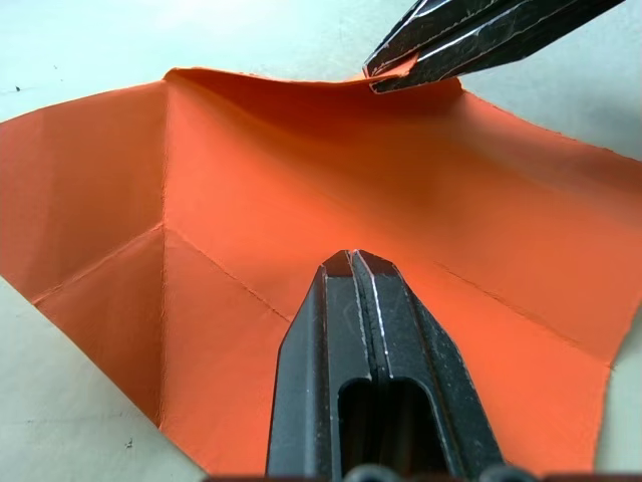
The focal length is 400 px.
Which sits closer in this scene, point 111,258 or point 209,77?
point 111,258

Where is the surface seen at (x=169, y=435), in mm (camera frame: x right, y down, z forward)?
(-31, 40, 80)

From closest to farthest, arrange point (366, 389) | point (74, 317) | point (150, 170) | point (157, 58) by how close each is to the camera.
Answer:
1. point (366, 389)
2. point (74, 317)
3. point (150, 170)
4. point (157, 58)

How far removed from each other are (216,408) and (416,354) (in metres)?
0.046

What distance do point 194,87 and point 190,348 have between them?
3.15 inches

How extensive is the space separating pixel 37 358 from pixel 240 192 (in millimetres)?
62

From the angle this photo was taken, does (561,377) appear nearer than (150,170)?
Yes

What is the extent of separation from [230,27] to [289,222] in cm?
10.2

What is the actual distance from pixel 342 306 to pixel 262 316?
0.105 ft

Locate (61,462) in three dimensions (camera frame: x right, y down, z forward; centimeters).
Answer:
(-5.3, 4.5, 7.9)

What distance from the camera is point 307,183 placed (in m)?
0.116

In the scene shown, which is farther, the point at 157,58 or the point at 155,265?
the point at 157,58

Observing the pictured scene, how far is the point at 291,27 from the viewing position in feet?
0.538

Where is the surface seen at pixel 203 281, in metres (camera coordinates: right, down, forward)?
(-0.029, 0.010, 0.098)

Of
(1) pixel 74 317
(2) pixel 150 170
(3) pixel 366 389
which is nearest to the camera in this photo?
(3) pixel 366 389

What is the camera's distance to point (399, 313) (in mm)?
67

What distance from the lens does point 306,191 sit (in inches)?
4.54

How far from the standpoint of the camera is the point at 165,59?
147 millimetres

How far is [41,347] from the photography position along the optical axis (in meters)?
0.087

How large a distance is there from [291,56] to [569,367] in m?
0.138

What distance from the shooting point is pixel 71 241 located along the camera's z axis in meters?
0.093

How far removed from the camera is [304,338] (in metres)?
0.066

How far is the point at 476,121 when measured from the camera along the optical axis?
13.7 centimetres
